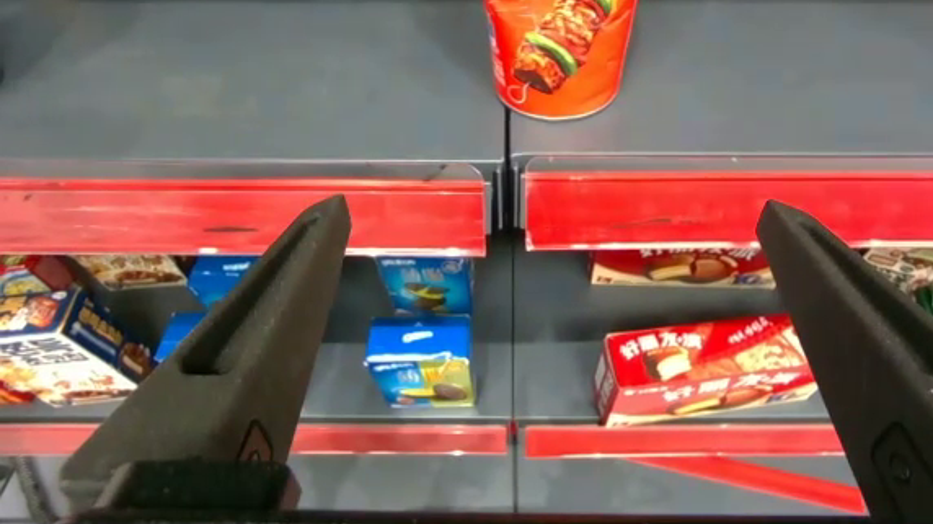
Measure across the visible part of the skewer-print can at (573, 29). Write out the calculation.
Actual size ~ 6.6 cm
Edges: (493, 29), (630, 29)
Size in the image = 630 - 493 = 137 px
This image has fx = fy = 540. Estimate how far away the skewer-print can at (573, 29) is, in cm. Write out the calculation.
Depth = focal length * actual size / size in the image = 540 * 6.6 / 137 = 26.0 cm
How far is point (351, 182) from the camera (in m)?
0.26
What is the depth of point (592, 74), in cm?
26.8
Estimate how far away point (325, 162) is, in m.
0.27
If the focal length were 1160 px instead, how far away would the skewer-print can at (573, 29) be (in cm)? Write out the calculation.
Depth = focal length * actual size / size in the image = 1160 * 6.6 / 137 = 55.9 cm
